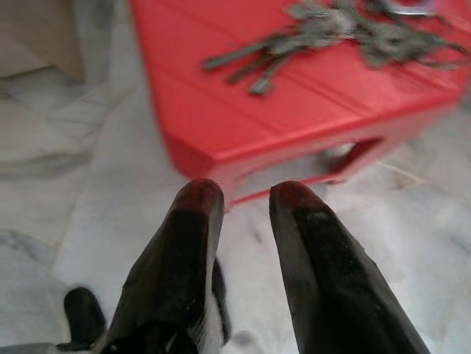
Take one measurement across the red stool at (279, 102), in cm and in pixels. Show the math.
Actual size ≈ 22.8 cm
Edges: (154, 102), (456, 102)
Apparent size = 456 - 154 = 302 px
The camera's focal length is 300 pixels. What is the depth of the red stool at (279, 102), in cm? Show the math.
Distance from the camera = focal length × actual size / apparent size = 300 × 22.8 / 302 = 22.6 cm
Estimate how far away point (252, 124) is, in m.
0.222
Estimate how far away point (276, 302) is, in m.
0.639
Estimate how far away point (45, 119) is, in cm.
80.3
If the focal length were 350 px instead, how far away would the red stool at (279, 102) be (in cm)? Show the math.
Distance from the camera = focal length × actual size / apparent size = 350 × 22.8 / 302 = 26.4 cm
